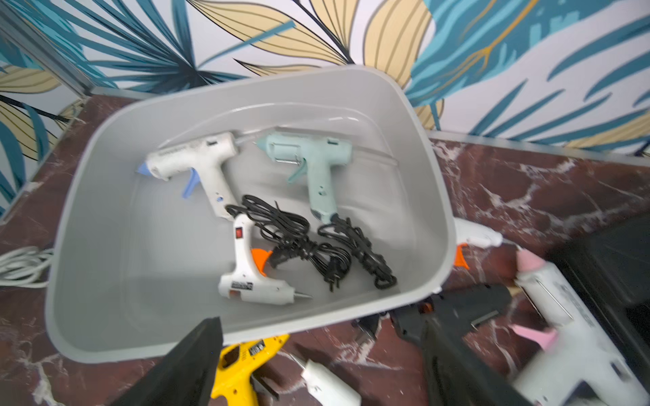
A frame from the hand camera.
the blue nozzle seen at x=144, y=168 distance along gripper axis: 29.0 cm
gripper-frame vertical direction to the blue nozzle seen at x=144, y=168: down
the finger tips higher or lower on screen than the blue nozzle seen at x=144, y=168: lower
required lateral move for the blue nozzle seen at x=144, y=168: left
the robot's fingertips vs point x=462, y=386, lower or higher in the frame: higher
